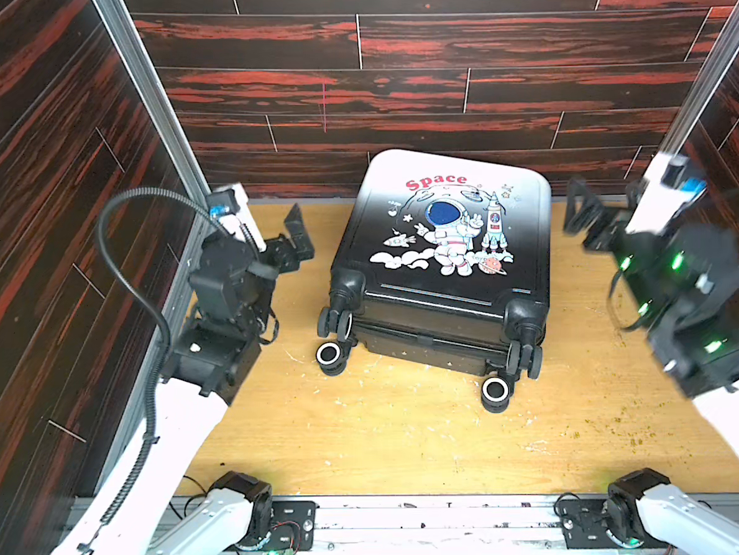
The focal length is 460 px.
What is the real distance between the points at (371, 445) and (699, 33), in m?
1.027
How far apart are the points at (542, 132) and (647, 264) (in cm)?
62.8
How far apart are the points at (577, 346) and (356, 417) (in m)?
0.480
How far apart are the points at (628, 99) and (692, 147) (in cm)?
20.2
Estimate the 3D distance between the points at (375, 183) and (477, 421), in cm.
50.8
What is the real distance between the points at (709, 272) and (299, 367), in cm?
74.0
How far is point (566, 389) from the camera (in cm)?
90.3
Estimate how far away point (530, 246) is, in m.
0.834
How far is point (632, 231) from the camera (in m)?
0.548
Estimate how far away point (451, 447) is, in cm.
84.0
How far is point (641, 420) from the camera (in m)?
0.864
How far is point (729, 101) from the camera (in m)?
0.930
